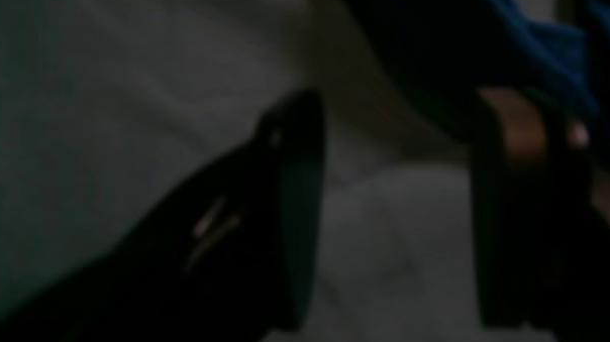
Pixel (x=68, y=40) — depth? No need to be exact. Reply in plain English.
From the viewpoint of this photo, pixel (x=68, y=40) is 0.23 m away.
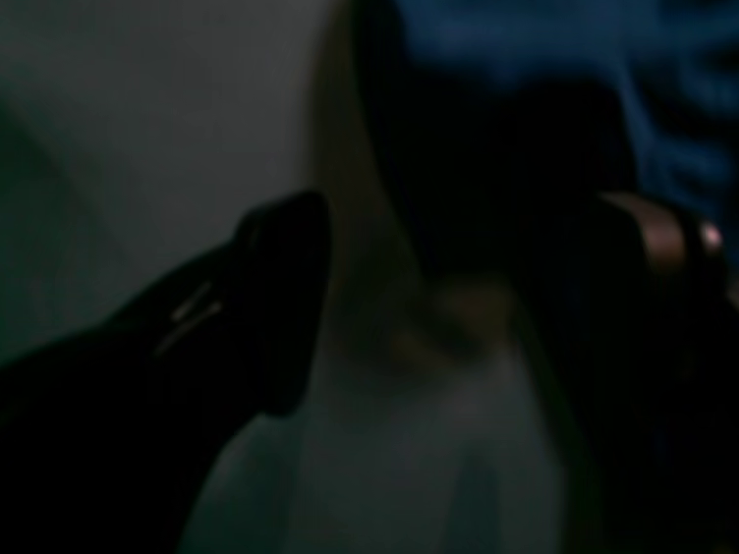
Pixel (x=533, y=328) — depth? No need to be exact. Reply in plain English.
From the viewpoint of this photo, pixel (x=533, y=328) is 0.19 m away.
